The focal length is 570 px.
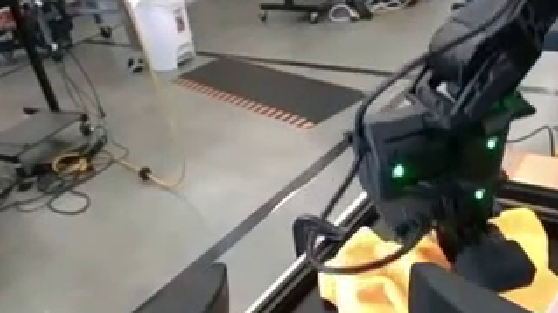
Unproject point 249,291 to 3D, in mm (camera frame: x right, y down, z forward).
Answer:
(-108, 484, 2011)

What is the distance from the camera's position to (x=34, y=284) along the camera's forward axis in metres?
2.284

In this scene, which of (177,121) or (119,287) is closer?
(119,287)

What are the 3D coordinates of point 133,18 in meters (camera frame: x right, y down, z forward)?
(-1.026, -0.971, 4.031)

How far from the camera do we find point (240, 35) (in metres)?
4.718

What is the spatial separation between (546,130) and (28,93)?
3366 millimetres

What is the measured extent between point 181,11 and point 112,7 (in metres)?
1.278

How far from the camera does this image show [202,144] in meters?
3.140

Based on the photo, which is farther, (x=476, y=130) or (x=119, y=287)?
(x=119, y=287)

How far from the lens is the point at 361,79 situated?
3500 mm

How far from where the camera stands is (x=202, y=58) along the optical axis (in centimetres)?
438.5

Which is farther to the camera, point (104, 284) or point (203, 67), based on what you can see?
point (203, 67)

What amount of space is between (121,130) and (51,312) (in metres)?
1.590

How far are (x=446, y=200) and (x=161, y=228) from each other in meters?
2.098

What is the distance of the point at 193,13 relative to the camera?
5.535 metres

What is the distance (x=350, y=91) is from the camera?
337.0 centimetres

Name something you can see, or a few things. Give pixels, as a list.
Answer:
- orange towel [397, 305]

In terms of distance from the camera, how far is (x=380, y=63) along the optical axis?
3678mm
